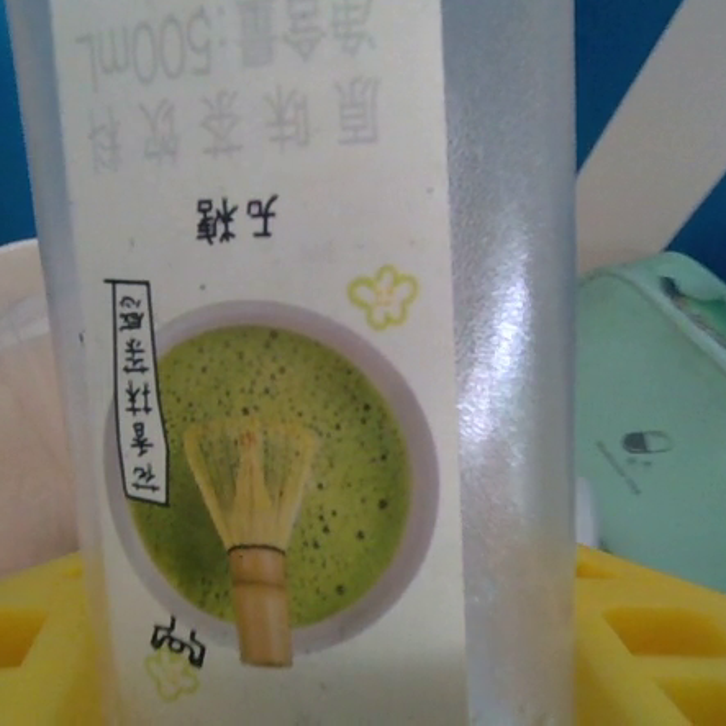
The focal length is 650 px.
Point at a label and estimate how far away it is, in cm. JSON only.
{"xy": [256, 136], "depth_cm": 5.1}
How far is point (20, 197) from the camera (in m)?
0.443
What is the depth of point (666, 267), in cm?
49.9
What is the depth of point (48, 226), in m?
0.060
